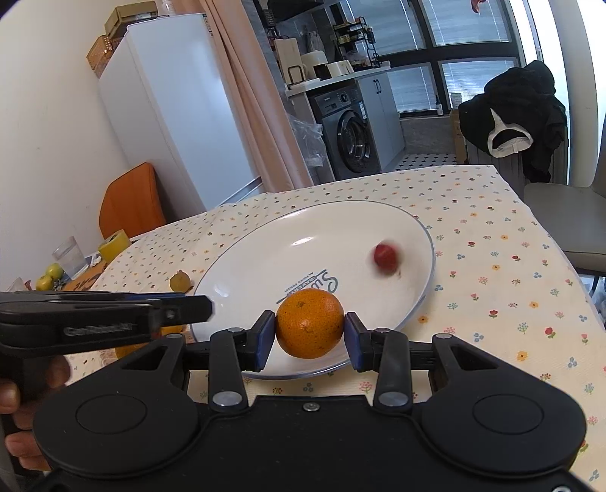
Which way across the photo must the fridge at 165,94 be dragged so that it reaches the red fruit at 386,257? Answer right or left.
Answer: right
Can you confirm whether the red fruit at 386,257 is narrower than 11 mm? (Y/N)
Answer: N.
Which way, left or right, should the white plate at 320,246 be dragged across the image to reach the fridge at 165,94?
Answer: left
